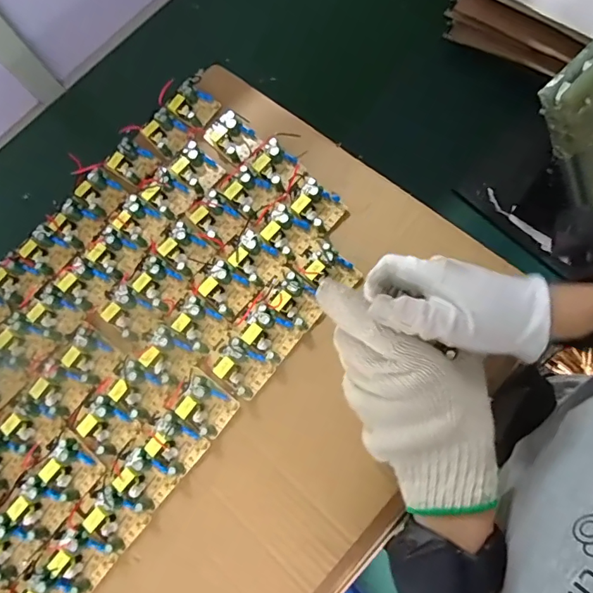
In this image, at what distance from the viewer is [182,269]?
0.394 m

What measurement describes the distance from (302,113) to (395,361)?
0.581 m

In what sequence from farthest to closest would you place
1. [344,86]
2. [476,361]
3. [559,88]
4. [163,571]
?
[344,86], [559,88], [163,571], [476,361]

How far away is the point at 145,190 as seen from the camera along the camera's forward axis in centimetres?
42.1

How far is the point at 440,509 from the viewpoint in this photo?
0.878 feet

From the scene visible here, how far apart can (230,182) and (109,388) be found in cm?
20.2

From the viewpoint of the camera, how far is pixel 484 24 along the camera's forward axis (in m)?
0.612

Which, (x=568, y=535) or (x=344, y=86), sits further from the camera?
(x=344, y=86)

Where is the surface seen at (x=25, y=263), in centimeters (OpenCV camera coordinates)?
(-24.1, -2.9, 41.9)

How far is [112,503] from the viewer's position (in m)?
0.346

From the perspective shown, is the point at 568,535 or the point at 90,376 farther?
the point at 90,376

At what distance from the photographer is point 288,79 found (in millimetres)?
716

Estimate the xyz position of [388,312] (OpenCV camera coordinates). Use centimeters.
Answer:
(5.3, 0.9, 26.2)

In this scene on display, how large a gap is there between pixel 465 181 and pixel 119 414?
1.958ft

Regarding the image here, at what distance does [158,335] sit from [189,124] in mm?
206

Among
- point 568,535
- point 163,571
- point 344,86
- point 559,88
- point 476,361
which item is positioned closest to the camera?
point 568,535

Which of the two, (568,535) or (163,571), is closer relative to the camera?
(568,535)

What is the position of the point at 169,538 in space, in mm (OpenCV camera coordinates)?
(-96, 184, 353)

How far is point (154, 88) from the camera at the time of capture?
0.784 m

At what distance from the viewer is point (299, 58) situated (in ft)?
2.275

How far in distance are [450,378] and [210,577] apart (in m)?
0.237

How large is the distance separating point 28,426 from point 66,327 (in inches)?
3.34

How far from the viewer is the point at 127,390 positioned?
0.369m
